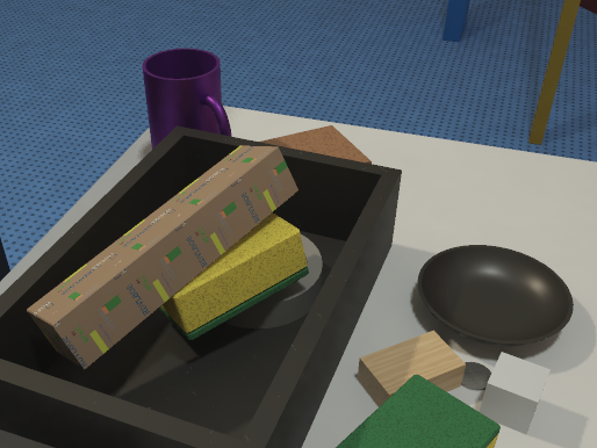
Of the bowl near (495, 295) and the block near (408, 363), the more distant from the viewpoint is the bowl.
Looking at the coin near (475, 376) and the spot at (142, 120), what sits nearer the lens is the coin near (475, 376).
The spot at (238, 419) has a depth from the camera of 45.8cm.
